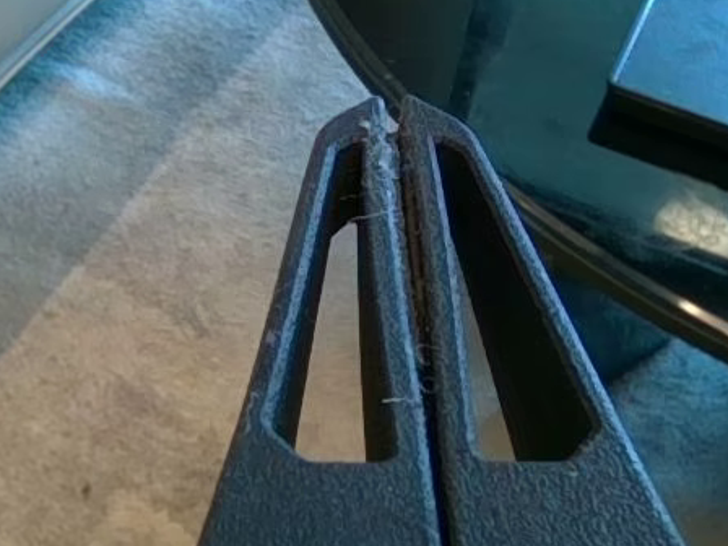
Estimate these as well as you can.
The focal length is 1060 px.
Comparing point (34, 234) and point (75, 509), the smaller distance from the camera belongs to point (75, 509).
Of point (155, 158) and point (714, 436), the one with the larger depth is point (155, 158).
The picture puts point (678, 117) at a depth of 545 millimetres.
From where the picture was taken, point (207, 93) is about 1167 millimetres away.
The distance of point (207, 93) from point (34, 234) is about 257 millimetres.
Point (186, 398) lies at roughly 933 millimetres from the camera.
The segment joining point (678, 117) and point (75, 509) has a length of 568 millimetres.
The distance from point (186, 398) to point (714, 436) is 460 millimetres.
